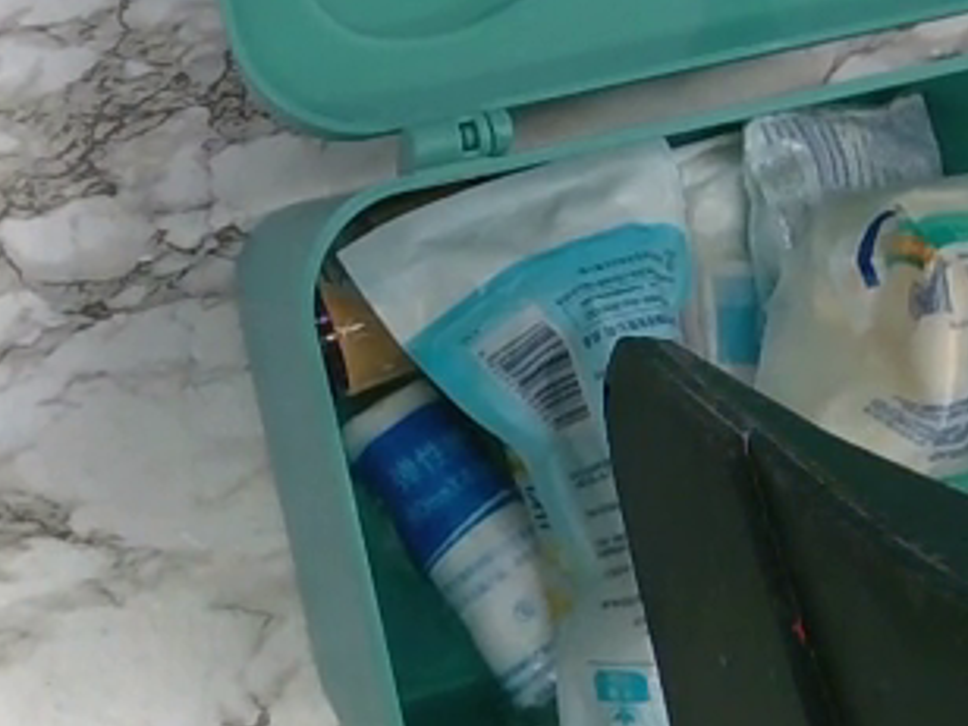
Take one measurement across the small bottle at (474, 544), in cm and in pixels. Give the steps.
True span ≈ 2.9 cm
Opposite edges: (429, 576), (524, 510)
Span in the image = √((524 − 429)² + (576 − 510)²) = 116 px
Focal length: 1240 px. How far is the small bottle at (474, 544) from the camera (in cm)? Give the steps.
Distance from the camera = focal length × true span ÷ span in the image = 1240 × 2.9 ÷ 116 = 31.0 cm
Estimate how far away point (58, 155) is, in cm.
33.4
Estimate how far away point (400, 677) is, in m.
0.342
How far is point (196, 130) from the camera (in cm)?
34.1
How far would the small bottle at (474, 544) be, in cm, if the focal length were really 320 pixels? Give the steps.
Distance from the camera = focal length × true span ÷ span in the image = 320 × 2.9 ÷ 116 = 8.0 cm
